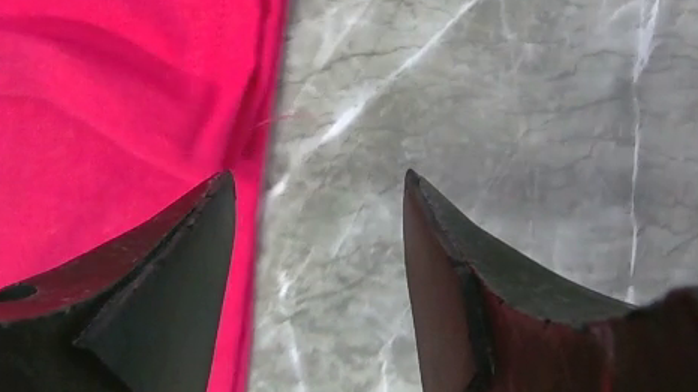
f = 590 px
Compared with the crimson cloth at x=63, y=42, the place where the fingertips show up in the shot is lower.
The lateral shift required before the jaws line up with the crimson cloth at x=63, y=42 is 85 mm left.
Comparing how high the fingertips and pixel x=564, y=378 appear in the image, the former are higher.
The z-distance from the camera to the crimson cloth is 194 mm.
